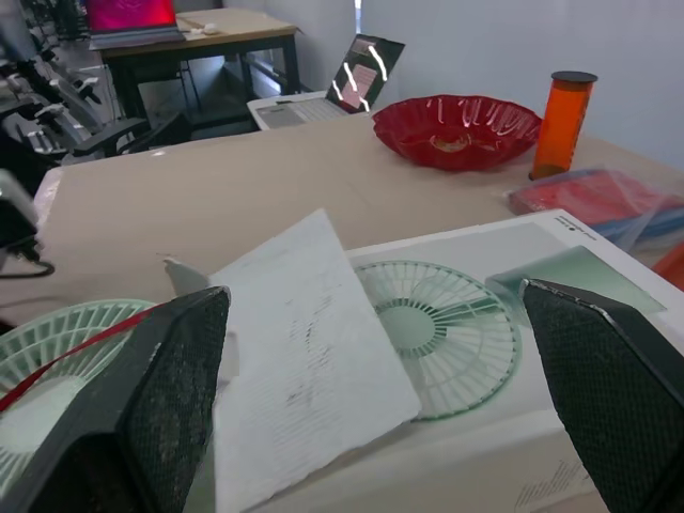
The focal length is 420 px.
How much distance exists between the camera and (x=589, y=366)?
0.245 ft

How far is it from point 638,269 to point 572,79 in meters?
0.289

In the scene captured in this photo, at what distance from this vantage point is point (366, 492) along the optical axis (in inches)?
5.36

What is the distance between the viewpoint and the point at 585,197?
1.469ft

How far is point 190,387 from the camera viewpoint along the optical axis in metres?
0.075

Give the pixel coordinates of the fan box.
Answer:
(460,322)

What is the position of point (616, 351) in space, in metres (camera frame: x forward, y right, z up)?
(0.067, 0.044, -0.014)

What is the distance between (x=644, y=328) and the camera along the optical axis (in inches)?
2.66

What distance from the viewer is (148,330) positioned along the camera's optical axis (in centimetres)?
7.0

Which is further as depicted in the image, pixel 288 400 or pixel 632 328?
pixel 288 400

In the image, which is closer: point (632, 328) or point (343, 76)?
point (632, 328)

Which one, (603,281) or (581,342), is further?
(603,281)

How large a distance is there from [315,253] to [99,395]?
0.502ft

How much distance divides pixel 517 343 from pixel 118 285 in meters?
0.350

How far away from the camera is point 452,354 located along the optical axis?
6.92 inches

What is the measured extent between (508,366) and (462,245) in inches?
3.87

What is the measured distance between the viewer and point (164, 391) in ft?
0.212

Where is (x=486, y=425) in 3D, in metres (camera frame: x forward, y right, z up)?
(0.152, 0.052, -0.060)
